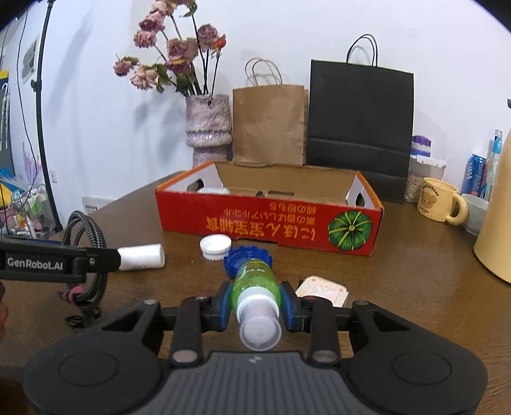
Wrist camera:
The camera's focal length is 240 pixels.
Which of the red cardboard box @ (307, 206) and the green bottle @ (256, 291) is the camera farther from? The red cardboard box.
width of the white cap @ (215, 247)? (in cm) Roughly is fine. 4 centimeters.
